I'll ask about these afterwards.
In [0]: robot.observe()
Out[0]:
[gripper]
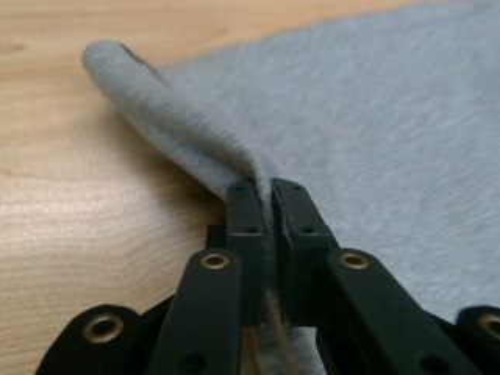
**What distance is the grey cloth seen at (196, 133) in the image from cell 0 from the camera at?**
Roughly 10.0 cm.

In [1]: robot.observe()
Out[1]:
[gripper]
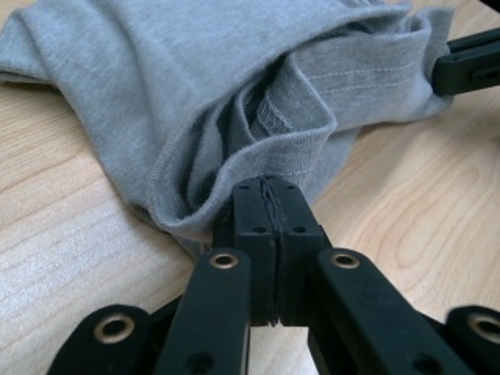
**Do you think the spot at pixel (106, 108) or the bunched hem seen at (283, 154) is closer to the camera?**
The bunched hem seen at (283, 154) is in front.

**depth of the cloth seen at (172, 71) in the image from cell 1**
The camera is 11.7 cm from the cloth seen at (172, 71) in the image from cell 1.

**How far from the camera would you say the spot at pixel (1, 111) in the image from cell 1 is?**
Roughly 13.9 cm from the viewpoint.

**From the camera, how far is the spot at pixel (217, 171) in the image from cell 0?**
The camera is 11.0 cm from the spot at pixel (217, 171) in the image from cell 0.

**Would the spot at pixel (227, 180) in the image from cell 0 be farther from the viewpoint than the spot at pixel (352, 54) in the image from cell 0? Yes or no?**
No.

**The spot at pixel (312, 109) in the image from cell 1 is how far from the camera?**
I'd say 11.5 cm.

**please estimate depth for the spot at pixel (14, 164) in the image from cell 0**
Approximately 12.8 cm.

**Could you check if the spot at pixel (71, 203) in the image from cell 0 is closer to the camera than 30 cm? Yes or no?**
Yes.

